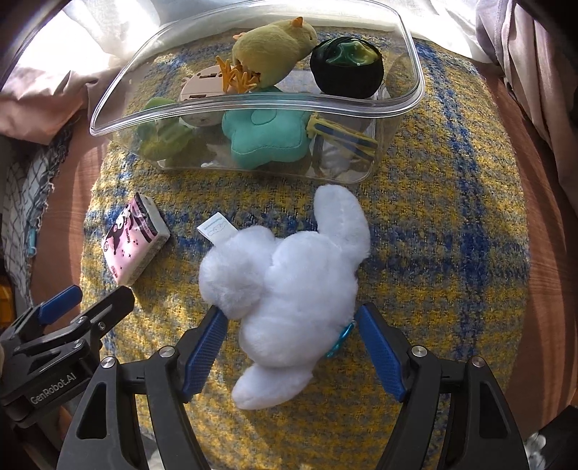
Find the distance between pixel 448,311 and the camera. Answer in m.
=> 0.134 metres
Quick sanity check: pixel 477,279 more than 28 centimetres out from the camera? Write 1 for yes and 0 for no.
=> 0
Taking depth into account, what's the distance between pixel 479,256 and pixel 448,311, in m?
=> 0.053 metres
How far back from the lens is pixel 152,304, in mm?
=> 167 millimetres
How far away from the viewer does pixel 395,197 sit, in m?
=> 0.154 metres
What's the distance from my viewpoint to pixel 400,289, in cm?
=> 14.3 centimetres
